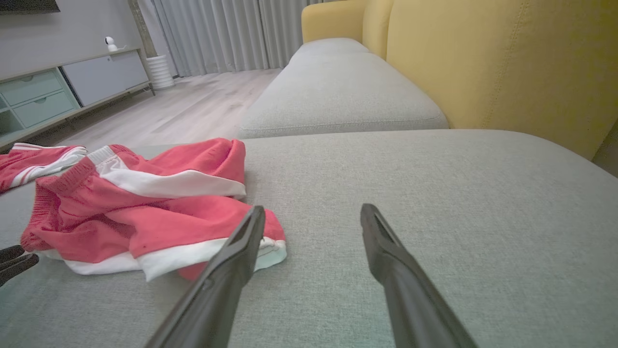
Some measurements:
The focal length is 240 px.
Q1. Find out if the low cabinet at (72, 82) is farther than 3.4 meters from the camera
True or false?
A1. false

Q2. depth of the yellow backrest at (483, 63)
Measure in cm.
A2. 47.5 centimeters

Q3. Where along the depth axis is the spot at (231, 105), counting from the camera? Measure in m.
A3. 2.042 meters

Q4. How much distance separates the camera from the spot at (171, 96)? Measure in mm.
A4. 2558 millimeters

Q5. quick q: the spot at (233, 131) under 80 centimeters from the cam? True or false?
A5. false

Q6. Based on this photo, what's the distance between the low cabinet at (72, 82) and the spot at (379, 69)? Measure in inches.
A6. 92.3 inches

